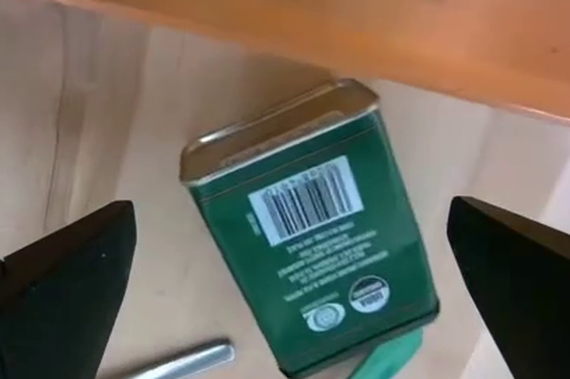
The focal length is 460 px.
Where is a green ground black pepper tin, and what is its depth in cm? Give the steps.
Pixel: (289, 176)
Edges: (229, 266), (404, 192)
Span in pixels = sqrt((404 - 229)^2 + (266 - 192)^2) = 190 px
Physical span: about 5.6 cm
Distance = focal length * physical span / span in pixels = 460 * 5.6 / 190 = 13.6 cm
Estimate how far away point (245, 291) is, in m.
0.138
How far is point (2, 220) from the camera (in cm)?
15.0
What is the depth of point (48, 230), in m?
0.153
